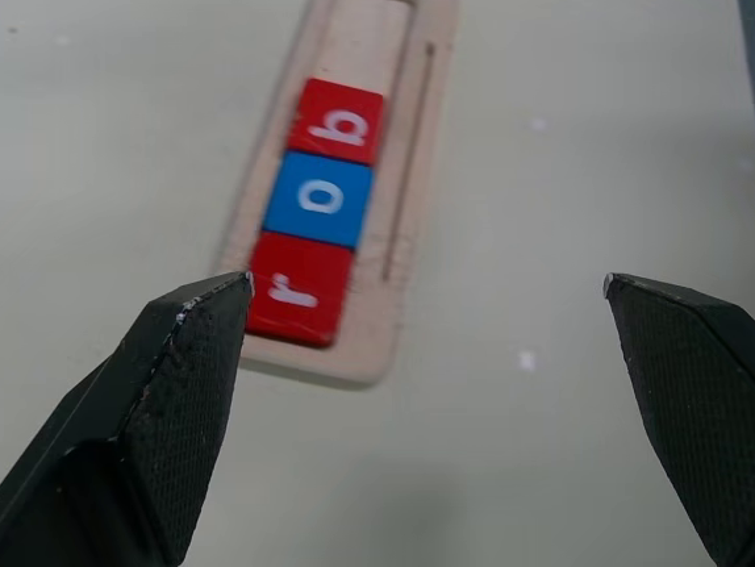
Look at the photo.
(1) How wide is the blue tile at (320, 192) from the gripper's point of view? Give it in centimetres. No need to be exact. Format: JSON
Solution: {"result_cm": 3}
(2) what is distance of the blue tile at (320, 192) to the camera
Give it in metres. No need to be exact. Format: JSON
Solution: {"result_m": 0.17}
